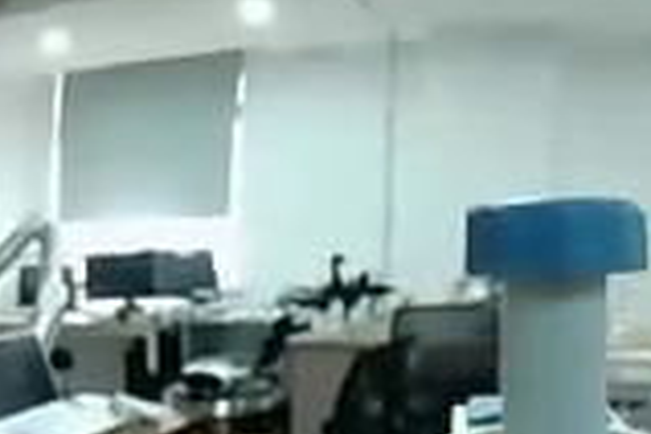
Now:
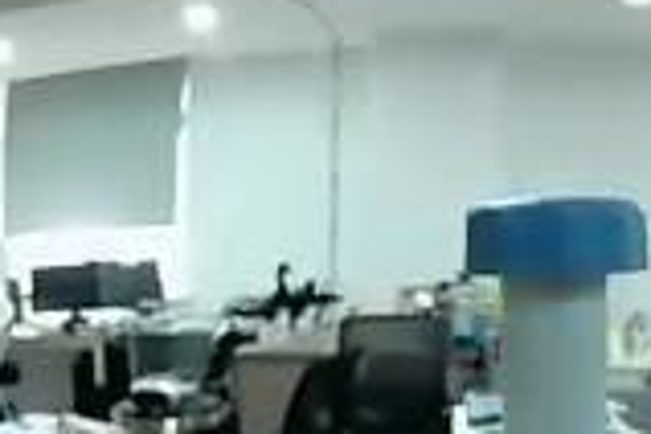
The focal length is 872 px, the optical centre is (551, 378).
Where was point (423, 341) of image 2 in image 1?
[476, 332]
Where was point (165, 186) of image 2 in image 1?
[220, 176]
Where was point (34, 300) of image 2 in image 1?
[88, 288]
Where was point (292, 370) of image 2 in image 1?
[343, 359]
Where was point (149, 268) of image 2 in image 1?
[203, 258]
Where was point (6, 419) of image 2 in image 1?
[58, 398]
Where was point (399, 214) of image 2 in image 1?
[453, 208]
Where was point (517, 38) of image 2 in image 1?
[572, 34]
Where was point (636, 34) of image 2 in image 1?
out of view
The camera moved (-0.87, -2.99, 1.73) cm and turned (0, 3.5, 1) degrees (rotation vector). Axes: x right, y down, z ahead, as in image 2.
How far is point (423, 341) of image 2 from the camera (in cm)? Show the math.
Match in image 1: (476, 332)
Lens distortion: small
Corrected for the turn = (476, 332) rotated by (0, -3.5, -1) degrees = (421, 333)
Parallax in y = 333 - 341 = -8 px, too small to triangulate
Depth ~ 341.8 cm
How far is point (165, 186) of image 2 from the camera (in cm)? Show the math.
Match in image 1: (220, 176)
Lens distortion: too large to triangulate
Depth ~ 518.9 cm
